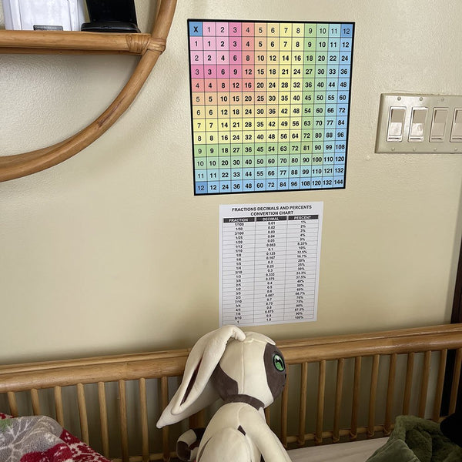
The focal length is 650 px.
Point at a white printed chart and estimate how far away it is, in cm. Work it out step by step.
Position in the image: (269, 263)
Endpoints: (259, 323), (278, 203)
Span in the image = sqrt((278 - 259)^2 + (323 - 203)^2) = 121 px
Actual span ≈ 26.5 cm
Depth = focal length * actual span / span in the image = 650 * 26.5 / 121 = 142.4 cm
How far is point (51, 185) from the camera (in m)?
1.282
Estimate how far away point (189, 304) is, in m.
1.398
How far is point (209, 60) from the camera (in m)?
1.276
